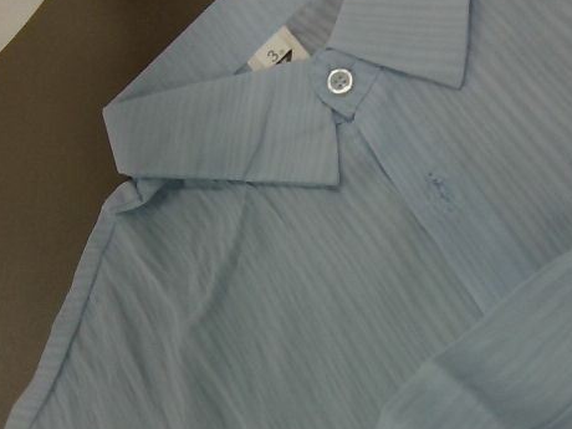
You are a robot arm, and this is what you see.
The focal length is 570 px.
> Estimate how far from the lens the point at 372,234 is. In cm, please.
24.2 cm
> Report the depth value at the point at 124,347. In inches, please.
11.3 in
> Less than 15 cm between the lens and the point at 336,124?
No
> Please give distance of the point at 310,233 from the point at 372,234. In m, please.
0.029 m
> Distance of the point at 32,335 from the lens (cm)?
31.5 cm
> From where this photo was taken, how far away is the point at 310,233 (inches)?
10.0 in
